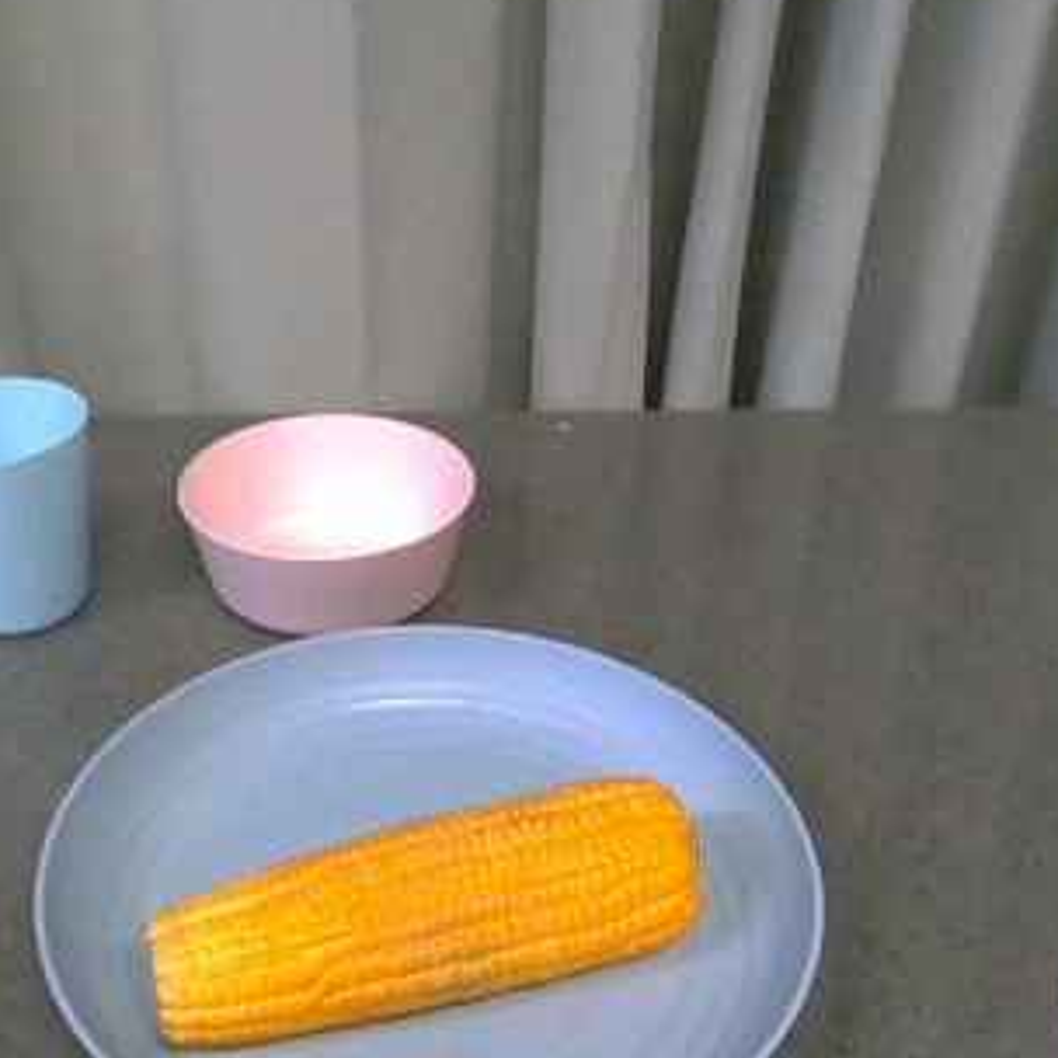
To pick up the corn, how wide is it across in m? Answer in a sentence.
=> Edge to edge, the corn spans 0.048 metres.
Looking at this picture, how long is the corn in m? Answer in a sentence.
=> The longest measurement of the corn is around 0.149 metres.
Is the plate nearer the camera than the corn, or is it the reverse? Answer in a sentence.
=> Between the plate and the corn, the lens is nearest to the corn.
Using depth, how far is the plate at pixel (x=297, y=746) from the corn at pixel (x=544, y=885) in m? Answer in a sentence.
=> The Euclidean distance from the plate at pixel (x=297, y=746) to the corn at pixel (x=544, y=885) measures 0.131 metres.
